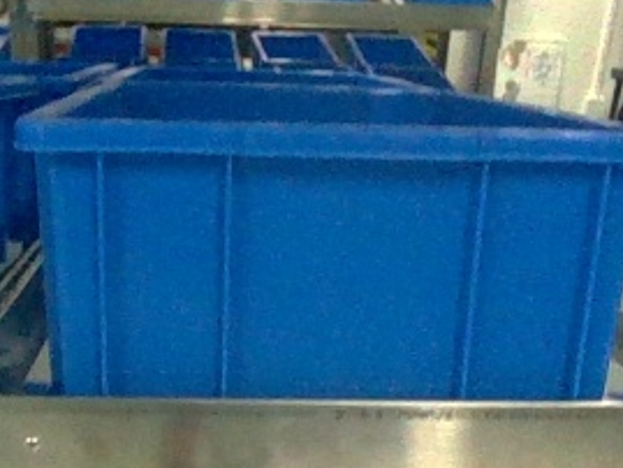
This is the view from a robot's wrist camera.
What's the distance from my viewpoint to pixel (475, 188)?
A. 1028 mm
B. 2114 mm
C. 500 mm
C
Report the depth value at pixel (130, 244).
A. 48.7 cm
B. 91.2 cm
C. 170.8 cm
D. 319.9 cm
A
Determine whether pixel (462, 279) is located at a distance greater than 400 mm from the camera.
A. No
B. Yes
B
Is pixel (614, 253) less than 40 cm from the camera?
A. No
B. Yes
A
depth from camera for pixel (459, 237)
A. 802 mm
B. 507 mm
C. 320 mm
B
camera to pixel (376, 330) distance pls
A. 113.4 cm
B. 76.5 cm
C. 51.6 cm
C
